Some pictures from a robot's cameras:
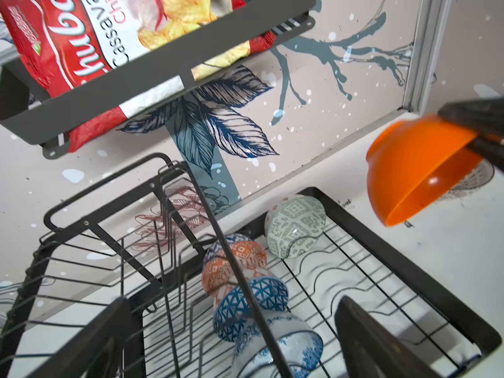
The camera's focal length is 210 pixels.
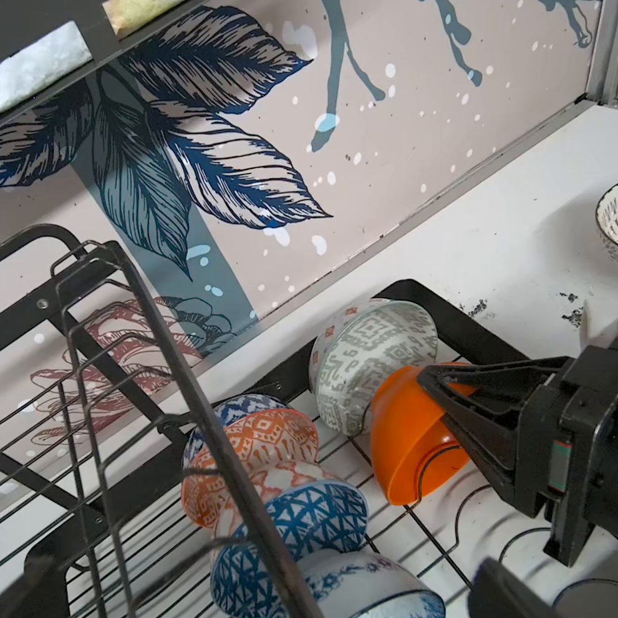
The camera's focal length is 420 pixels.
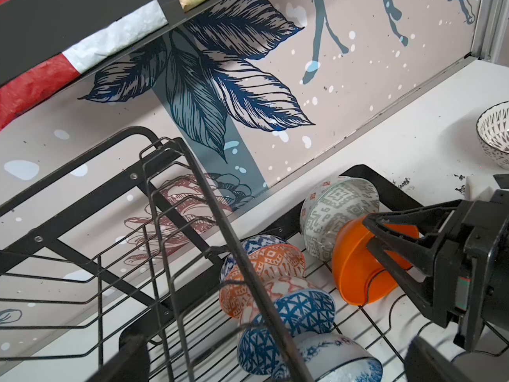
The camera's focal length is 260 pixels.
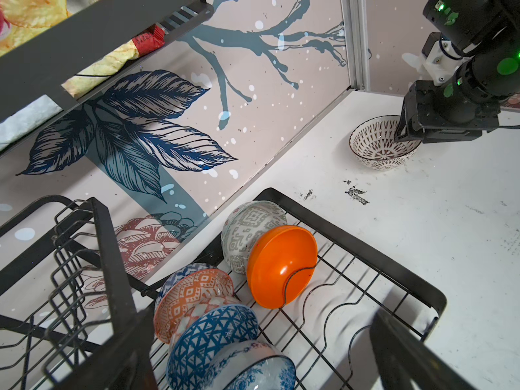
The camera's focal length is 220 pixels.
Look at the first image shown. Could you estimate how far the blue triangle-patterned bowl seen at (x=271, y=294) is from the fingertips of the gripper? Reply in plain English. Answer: 8.9 inches away.
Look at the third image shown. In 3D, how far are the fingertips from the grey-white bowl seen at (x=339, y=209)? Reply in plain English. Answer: I'd put it at 10.2 inches.
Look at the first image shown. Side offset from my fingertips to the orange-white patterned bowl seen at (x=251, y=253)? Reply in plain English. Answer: 1.4 inches right, more or less.
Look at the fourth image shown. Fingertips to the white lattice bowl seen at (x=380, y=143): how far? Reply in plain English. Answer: Looks like 17.5 inches.
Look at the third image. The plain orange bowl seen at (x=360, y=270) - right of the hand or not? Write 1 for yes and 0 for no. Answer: 1
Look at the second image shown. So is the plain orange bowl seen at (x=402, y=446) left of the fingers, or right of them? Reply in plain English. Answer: Right, no doubt.
